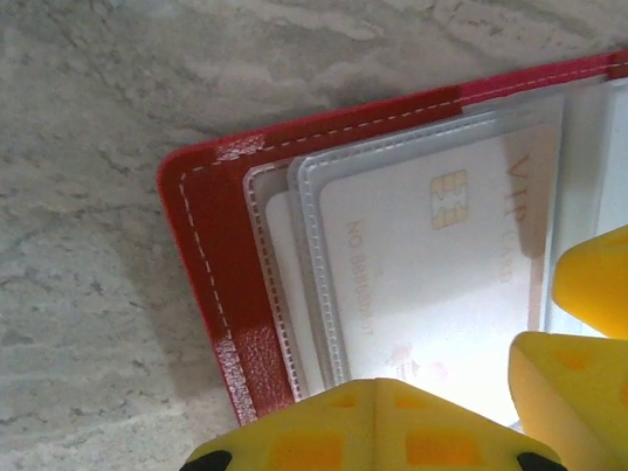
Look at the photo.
I can touch the card located at (435, 237) with my fingertips by moving 0.5 inches right, 1.1 inches up and 0.9 inches forward.
